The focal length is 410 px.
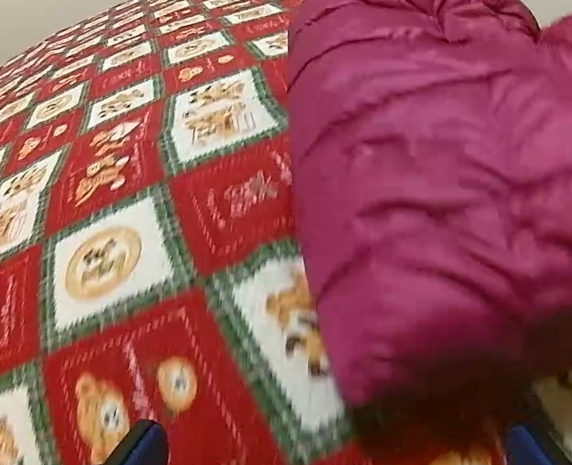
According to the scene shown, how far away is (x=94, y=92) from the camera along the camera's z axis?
0.41 meters

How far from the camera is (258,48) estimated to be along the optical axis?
15.76 inches

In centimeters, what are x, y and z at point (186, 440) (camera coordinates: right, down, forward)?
(-3.9, 7.4, 13.4)

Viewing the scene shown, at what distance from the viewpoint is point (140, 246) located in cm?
21.1

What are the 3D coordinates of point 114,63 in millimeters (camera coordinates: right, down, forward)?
(-231, -232, 484)

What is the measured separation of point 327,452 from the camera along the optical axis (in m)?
0.12

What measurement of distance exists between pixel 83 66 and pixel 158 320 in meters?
0.53

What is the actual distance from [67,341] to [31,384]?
2.9 cm

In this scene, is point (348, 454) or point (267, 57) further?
point (267, 57)

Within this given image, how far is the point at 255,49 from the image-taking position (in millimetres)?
399

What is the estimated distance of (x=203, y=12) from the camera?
601 millimetres

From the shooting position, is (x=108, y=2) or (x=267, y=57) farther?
(x=108, y=2)

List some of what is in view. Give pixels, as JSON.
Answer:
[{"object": "magenta puffer jacket", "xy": [483, 178]}]

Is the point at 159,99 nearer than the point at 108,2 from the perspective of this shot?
Yes

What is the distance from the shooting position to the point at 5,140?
39.4 centimetres

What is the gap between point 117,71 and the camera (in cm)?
44.9

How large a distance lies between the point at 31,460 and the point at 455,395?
178mm

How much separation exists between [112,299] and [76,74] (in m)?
0.46
